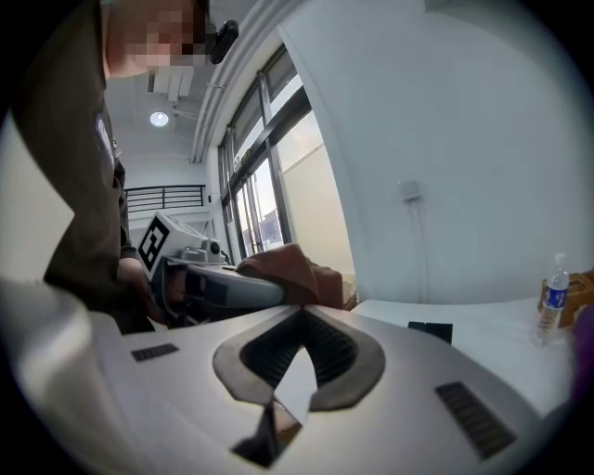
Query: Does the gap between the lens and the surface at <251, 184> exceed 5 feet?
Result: yes
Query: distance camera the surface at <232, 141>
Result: 8.9 feet
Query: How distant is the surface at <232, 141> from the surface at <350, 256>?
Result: 11.4 feet
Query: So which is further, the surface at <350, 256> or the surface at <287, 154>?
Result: the surface at <287, 154>
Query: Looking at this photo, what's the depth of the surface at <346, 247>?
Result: 3.8 feet
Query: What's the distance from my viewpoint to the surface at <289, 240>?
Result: 5.3 feet
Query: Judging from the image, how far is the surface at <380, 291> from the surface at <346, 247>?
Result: 1.7 feet
